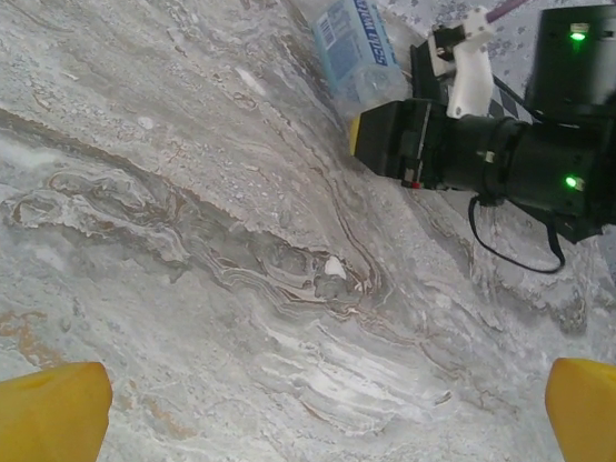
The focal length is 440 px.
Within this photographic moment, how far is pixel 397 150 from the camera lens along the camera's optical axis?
1.127ft

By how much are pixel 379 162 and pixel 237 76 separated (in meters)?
0.146

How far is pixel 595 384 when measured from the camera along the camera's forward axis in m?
0.076

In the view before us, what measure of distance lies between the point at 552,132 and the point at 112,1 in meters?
0.330

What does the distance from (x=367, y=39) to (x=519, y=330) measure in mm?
353

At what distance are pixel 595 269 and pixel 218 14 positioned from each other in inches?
25.97

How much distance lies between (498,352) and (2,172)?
443 millimetres

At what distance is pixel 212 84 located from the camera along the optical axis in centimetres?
35.6

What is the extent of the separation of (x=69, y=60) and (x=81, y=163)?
0.078 m

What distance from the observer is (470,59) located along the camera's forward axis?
323mm

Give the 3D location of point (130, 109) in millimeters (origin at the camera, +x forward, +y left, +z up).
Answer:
(303, 123, 85)

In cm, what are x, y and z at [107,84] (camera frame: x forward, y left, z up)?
(30.0, 13.8, 10.1)

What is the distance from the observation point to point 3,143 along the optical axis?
0.248 meters

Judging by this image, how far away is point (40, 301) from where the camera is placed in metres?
0.230

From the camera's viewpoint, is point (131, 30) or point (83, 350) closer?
point (83, 350)

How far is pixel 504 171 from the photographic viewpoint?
0.964ft

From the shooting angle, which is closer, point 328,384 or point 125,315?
point 125,315

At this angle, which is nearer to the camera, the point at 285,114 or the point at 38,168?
the point at 38,168

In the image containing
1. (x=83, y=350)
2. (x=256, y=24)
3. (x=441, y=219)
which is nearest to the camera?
(x=83, y=350)

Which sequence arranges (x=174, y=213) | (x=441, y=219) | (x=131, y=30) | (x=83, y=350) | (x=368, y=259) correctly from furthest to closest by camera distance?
1. (x=441, y=219)
2. (x=368, y=259)
3. (x=131, y=30)
4. (x=174, y=213)
5. (x=83, y=350)

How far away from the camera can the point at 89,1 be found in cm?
31.8

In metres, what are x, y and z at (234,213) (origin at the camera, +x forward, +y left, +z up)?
(0.321, 0.054, 0.013)

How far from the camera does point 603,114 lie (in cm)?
24.4
